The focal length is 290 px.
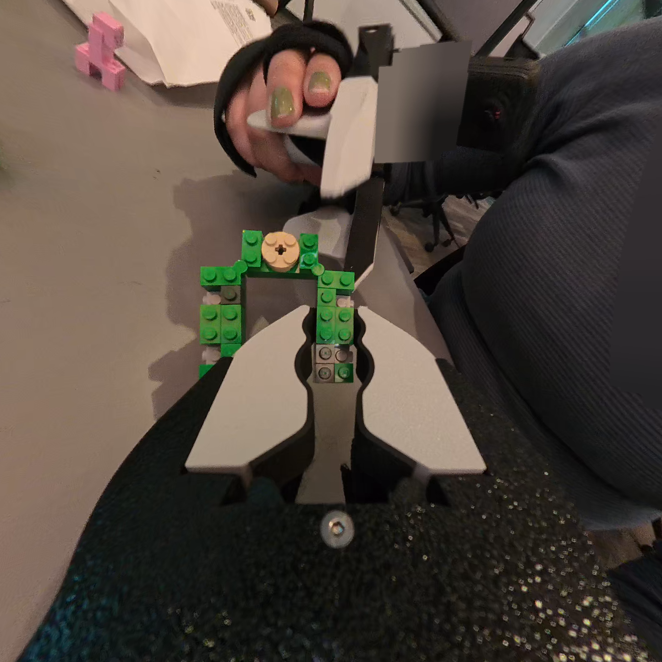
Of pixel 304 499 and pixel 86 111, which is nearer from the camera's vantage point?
pixel 304 499

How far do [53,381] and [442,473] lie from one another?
153 mm

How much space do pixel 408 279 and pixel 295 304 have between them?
6.94 inches

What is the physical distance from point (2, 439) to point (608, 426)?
0.346 m

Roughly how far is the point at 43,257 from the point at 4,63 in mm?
148

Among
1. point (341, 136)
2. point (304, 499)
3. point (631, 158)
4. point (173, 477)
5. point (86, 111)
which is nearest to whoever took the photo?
point (173, 477)

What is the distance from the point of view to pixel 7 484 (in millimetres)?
101

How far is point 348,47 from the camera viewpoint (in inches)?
5.66

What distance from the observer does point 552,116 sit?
0.277m

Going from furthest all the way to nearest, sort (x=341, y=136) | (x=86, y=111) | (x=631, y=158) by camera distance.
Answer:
(x=631, y=158) > (x=86, y=111) > (x=341, y=136)

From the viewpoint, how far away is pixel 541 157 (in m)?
0.273

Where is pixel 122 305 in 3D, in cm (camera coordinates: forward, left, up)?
(15.1, 10.9, 1.3)

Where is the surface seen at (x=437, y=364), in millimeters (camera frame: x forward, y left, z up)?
(92, -34, -11)

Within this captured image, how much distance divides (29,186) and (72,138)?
0.052 m

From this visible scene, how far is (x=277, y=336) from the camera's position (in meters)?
0.105

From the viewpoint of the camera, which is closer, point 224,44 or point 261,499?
point 261,499

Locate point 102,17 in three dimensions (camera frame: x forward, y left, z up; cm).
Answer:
(18.9, 15.0, 20.6)

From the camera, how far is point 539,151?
0.955 feet

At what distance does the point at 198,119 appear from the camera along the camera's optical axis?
0.856ft

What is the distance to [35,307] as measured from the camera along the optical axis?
0.130 metres

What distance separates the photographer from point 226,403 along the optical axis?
0.078 meters

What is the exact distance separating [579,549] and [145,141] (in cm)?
30.2

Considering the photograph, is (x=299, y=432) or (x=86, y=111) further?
(x=86, y=111)
